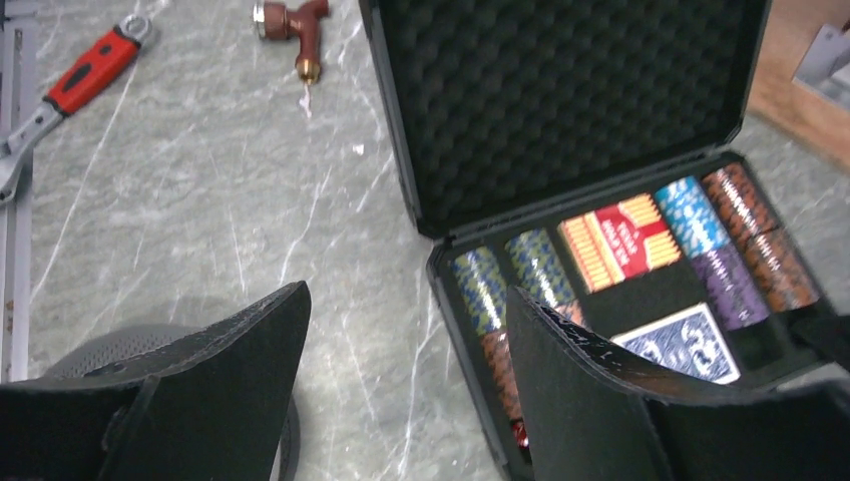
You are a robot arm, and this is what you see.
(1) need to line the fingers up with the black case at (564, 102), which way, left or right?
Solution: right
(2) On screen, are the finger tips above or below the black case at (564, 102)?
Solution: below
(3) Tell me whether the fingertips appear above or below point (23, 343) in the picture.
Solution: above
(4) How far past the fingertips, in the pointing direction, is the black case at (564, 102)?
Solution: 24.9 centimetres
